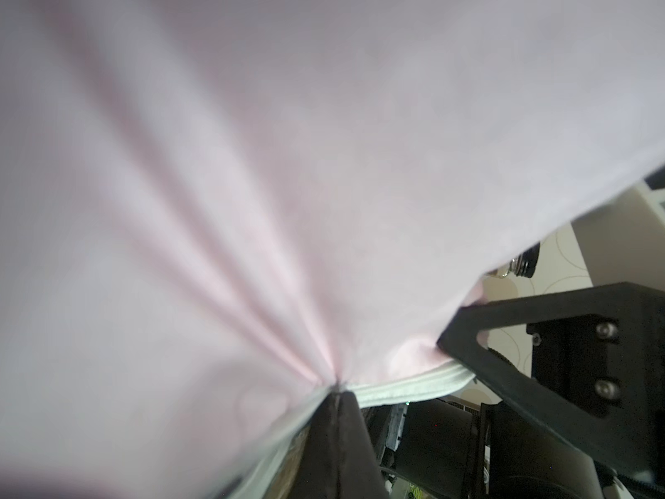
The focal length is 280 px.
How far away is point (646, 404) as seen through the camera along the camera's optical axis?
0.102 m

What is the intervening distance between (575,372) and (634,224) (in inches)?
2.65

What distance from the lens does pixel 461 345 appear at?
123 mm

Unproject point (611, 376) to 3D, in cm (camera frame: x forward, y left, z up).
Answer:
(11.0, -11.2, -4.8)

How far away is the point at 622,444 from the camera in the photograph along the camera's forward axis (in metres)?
0.101

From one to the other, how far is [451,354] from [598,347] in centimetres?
6.0

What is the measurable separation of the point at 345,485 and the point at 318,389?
0.054 meters

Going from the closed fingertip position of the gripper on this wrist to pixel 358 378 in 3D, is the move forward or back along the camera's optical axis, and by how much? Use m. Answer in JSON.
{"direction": "forward", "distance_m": 0.022}

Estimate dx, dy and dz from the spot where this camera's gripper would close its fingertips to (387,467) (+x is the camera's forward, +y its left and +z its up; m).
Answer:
(0.131, -0.044, -0.115)

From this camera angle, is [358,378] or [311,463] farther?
[358,378]

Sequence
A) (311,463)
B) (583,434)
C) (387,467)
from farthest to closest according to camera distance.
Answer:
(387,467) → (583,434) → (311,463)

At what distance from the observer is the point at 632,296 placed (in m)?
0.113

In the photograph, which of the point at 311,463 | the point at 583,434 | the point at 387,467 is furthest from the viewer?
the point at 387,467

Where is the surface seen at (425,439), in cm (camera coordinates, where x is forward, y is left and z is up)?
(22.4, -7.5, -14.3)

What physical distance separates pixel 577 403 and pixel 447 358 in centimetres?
5.7

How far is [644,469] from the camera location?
9.8 cm

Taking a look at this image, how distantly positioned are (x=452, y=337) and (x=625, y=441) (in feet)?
0.215

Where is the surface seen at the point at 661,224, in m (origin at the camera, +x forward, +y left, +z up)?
(0.116, -0.140, 0.010)

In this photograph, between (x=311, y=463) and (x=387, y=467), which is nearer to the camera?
(x=311, y=463)

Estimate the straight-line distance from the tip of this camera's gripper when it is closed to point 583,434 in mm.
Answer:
95

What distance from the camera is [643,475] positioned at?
0.320 feet

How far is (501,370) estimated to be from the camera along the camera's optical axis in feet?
0.385

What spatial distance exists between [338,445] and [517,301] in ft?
0.334

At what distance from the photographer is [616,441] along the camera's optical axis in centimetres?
10.1

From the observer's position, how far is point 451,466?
0.211 meters
